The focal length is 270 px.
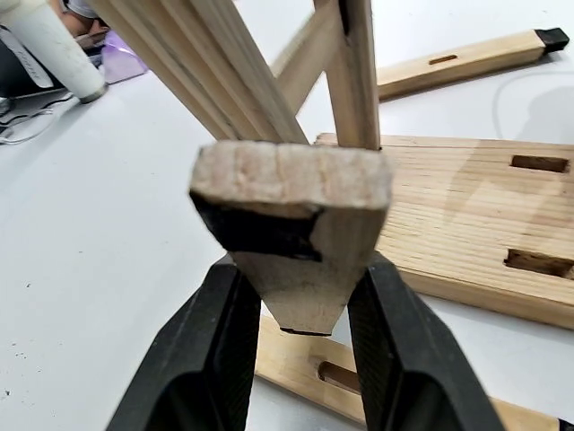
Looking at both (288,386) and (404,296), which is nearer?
(404,296)

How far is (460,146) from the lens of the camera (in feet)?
0.777

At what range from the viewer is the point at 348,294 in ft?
0.239

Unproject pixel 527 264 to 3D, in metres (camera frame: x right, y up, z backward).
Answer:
(0.150, -0.021, -0.174)

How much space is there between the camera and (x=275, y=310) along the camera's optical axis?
3.70 inches

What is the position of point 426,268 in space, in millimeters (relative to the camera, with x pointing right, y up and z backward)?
(88, -24, -182)

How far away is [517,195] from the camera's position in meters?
0.199

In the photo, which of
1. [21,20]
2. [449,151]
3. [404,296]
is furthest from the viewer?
[21,20]

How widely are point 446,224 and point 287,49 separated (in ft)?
0.513

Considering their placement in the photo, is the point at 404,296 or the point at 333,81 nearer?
the point at 404,296

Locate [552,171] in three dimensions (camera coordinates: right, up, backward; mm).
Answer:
(200, 48, -209)

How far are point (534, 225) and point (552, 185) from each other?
41mm

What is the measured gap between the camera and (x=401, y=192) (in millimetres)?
227

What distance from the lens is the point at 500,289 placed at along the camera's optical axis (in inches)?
6.43

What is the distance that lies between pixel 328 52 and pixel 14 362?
15.24 inches

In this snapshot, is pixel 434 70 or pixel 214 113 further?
pixel 434 70

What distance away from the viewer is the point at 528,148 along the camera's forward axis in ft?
0.714

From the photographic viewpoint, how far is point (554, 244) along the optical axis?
0.171m

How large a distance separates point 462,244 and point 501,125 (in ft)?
0.506

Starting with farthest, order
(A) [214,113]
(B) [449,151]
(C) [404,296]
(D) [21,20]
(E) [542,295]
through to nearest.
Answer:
(D) [21,20]
(B) [449,151]
(E) [542,295]
(A) [214,113]
(C) [404,296]

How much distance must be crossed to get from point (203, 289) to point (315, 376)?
12.8cm

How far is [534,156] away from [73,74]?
72.8cm

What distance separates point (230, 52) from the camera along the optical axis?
9.3cm
